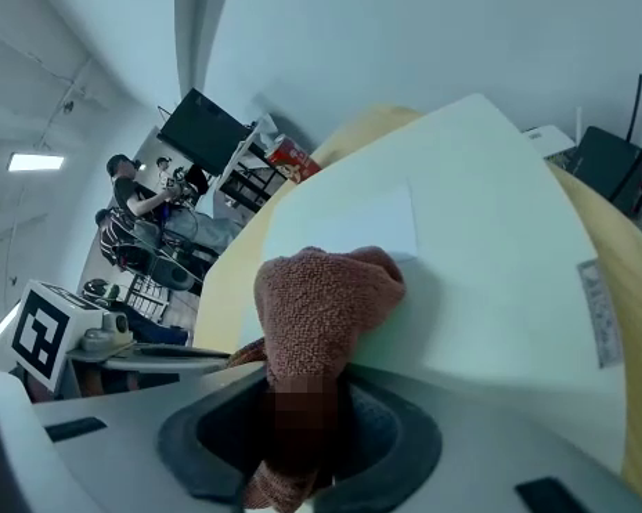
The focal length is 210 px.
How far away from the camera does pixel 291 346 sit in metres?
0.07

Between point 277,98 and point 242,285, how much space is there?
140.9 centimetres

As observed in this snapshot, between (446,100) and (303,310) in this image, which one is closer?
(303,310)

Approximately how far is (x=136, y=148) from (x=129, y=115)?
67.2cm

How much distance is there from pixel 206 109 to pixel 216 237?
948 millimetres

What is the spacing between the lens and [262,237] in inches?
15.55

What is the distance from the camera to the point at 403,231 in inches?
4.43

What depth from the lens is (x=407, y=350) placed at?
0.09 metres

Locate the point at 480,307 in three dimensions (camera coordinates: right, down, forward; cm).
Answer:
(6.4, 2.0, 7.2)

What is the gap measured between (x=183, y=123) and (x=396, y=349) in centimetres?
157.3

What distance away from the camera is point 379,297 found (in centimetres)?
8.9

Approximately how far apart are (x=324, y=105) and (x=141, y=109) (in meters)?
4.19

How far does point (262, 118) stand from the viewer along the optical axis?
1.29 meters

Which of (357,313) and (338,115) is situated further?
(338,115)

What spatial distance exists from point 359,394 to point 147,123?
502.4cm

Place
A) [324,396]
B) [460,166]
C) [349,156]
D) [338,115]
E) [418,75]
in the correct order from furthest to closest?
[338,115] > [418,75] > [349,156] > [460,166] > [324,396]

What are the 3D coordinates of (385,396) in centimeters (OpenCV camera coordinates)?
(2.3, 4.9, 6.5)

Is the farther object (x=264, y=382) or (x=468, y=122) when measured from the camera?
(x=468, y=122)

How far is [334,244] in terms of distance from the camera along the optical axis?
0.15m

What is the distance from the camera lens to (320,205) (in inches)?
7.07

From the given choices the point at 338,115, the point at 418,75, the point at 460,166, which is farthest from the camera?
the point at 338,115

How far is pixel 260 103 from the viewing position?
1341 millimetres

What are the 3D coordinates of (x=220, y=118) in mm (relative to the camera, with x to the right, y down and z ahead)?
(-649, -921, 1143)
